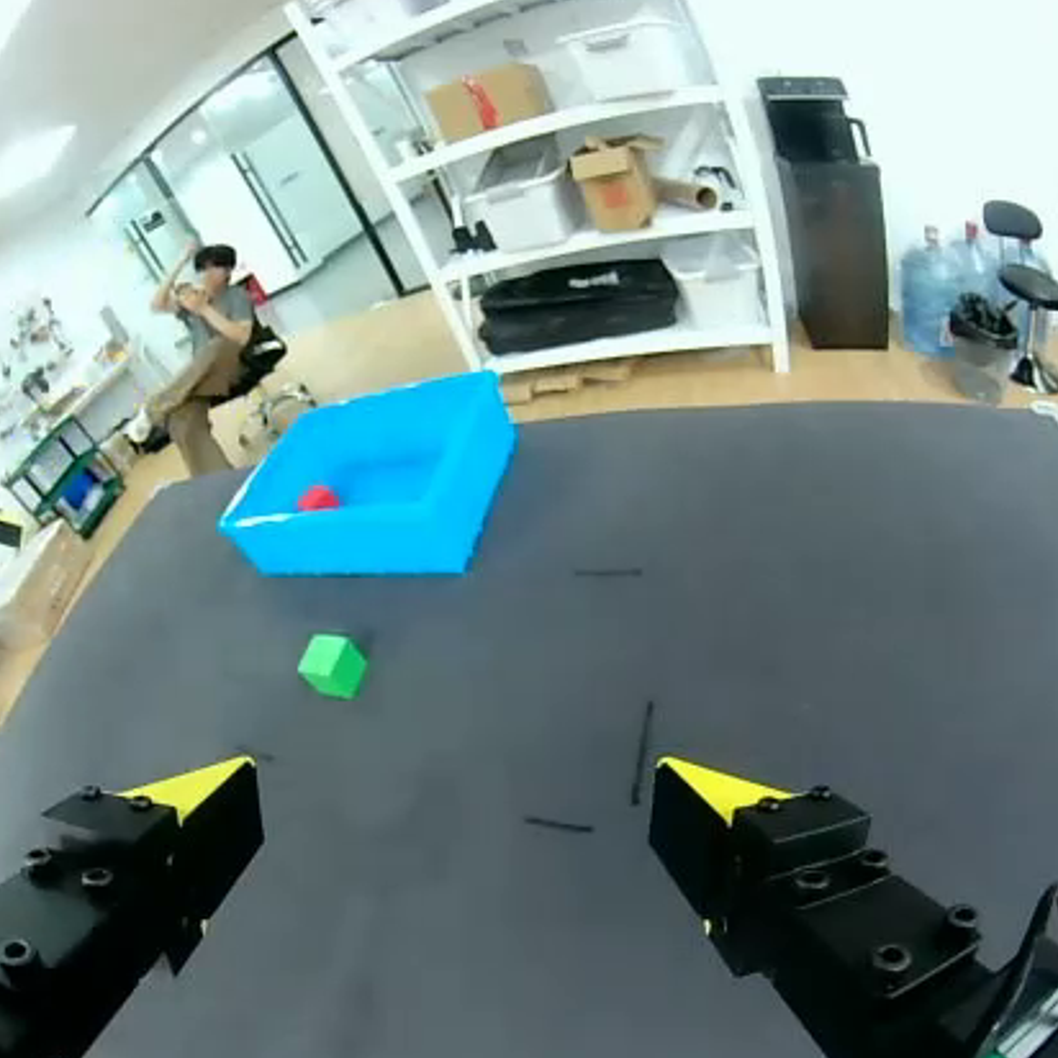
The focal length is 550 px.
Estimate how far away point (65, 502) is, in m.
3.03
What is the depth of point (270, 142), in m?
2.61
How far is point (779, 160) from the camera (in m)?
1.11
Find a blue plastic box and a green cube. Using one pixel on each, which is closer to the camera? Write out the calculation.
Blue plastic box: at (414, 458), depth ≈ 51.8 cm
Green cube: at (335, 663), depth ≈ 34.5 cm
Depths: 34.5 < 51.8
Closer: green cube
